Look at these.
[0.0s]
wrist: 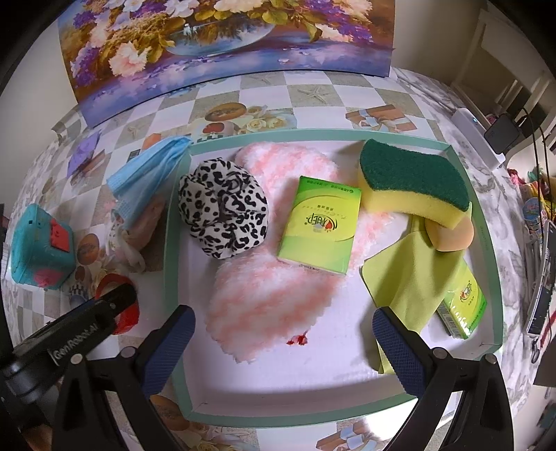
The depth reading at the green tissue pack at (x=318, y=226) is 136 millimeters.
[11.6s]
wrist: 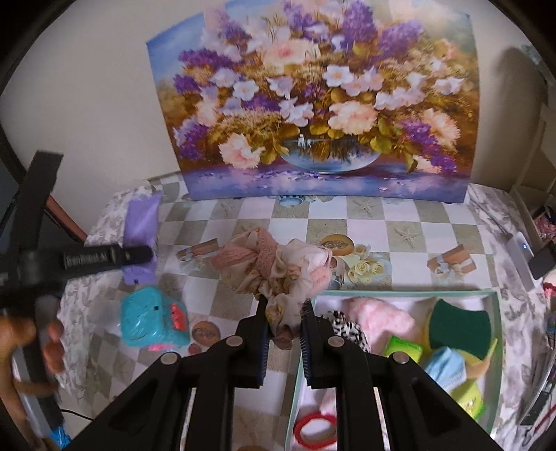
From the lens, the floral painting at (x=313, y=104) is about 276 millimeters away.
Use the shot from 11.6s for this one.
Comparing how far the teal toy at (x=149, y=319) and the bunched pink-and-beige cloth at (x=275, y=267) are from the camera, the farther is the teal toy.
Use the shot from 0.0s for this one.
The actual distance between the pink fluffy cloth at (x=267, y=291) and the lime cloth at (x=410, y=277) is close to 107 millimeters.
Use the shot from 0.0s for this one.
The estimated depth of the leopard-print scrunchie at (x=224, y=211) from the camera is 134 millimeters.
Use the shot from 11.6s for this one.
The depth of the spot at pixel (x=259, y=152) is 351 millimeters.
